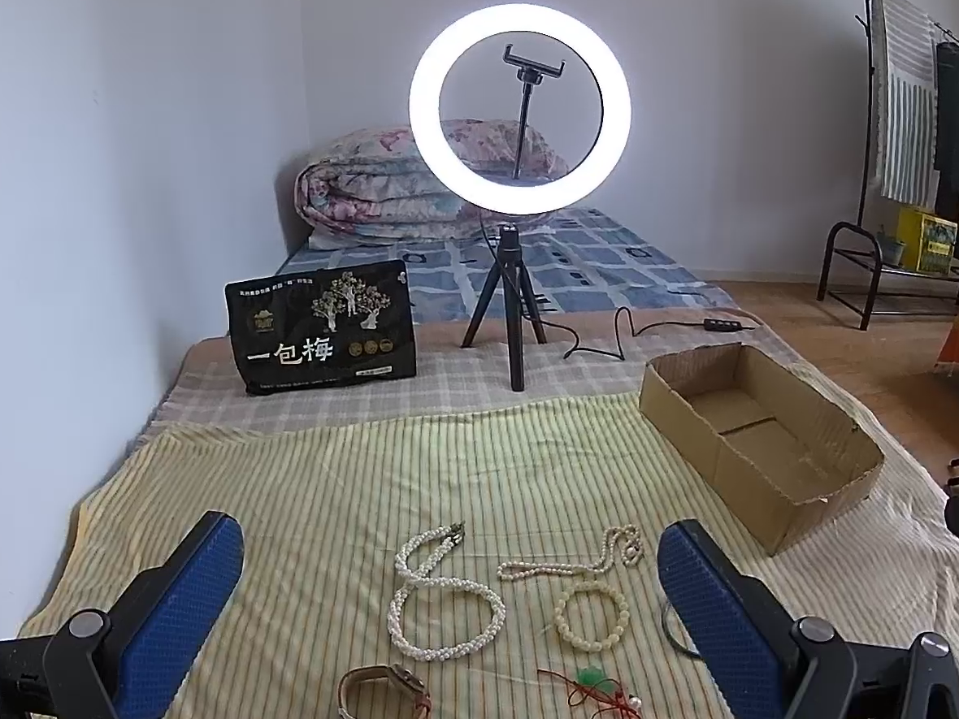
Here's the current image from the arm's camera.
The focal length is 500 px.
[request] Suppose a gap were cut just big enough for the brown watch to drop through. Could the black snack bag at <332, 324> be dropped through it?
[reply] no
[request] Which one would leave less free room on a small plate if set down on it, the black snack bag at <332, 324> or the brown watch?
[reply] the black snack bag
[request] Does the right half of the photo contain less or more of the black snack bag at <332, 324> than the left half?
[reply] less
